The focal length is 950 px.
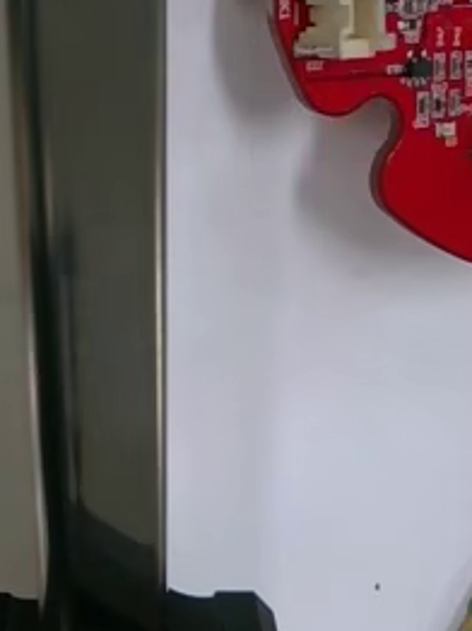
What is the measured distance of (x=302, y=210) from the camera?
139 millimetres

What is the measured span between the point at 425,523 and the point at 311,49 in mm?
97

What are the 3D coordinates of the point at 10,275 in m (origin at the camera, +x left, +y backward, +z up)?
(0.030, -0.125, 0.005)

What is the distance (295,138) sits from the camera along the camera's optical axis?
0.133 m

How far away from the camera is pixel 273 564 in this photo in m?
0.172

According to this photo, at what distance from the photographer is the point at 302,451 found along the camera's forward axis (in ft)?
0.532

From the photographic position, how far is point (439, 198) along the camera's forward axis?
0.460 feet

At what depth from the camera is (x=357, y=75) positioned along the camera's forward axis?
12.7 cm

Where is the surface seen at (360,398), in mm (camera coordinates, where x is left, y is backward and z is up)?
(-20, -162, -13)

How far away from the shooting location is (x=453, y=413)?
6.84 inches

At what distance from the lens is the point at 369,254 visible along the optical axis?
148mm

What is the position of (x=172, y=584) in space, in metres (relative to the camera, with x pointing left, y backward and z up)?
(0.011, -0.165, -0.043)

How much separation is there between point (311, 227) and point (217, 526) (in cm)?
5.3

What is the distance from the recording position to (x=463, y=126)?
0.449 feet

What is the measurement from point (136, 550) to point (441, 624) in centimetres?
12.2
